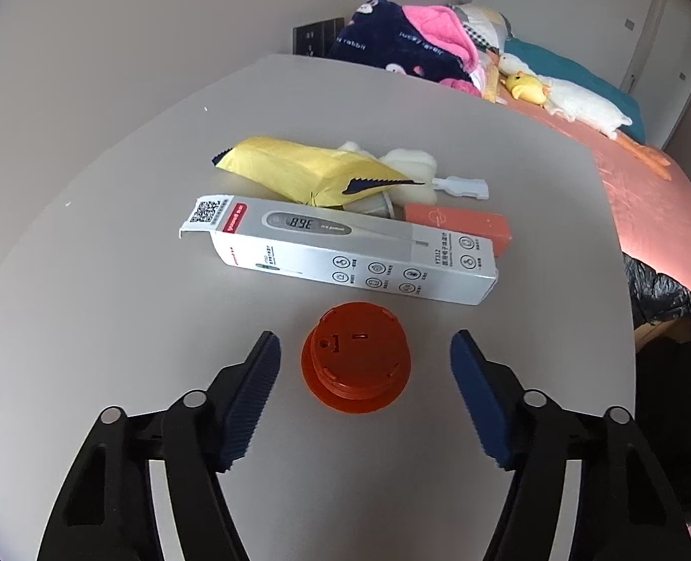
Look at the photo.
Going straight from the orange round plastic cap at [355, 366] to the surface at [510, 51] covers 192 centimeters.
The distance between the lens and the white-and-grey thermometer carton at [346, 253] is 14 centimeters.
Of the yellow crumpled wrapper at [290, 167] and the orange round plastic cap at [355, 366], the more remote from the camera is the yellow crumpled wrapper.
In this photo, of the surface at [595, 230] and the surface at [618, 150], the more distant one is the surface at [618, 150].
